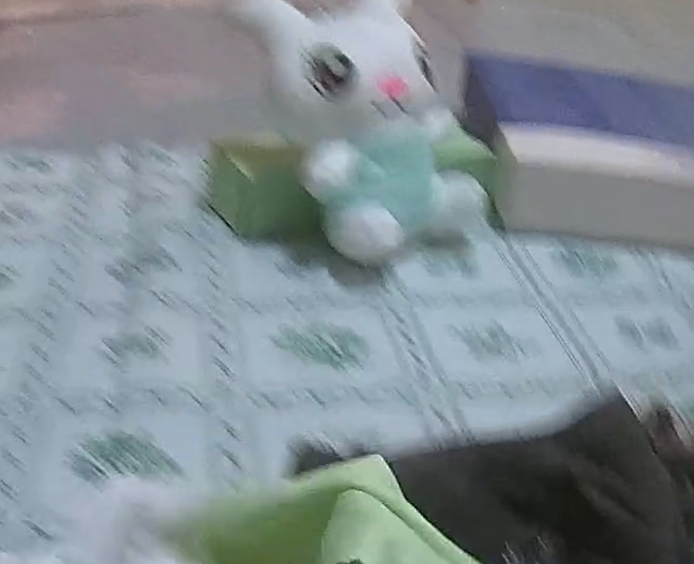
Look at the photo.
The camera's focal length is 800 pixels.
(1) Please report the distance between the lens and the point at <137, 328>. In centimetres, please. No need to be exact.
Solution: Roughly 42 cm from the viewpoint.
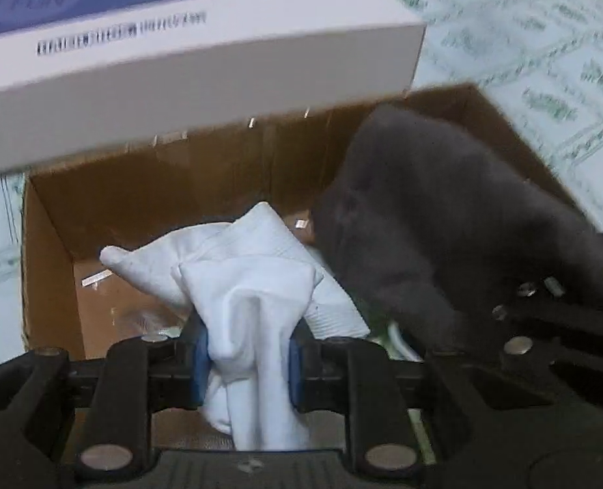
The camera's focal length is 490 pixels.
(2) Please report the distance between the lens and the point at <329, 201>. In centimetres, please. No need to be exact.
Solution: Roughly 21 cm from the viewpoint.
